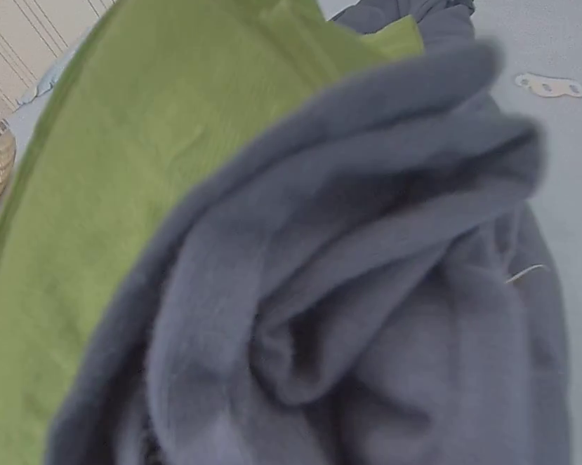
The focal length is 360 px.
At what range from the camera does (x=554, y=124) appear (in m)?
0.197

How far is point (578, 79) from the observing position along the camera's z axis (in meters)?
0.227

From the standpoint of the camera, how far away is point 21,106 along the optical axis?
108.1 centimetres

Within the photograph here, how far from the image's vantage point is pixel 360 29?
29.0cm

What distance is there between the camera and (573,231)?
142mm
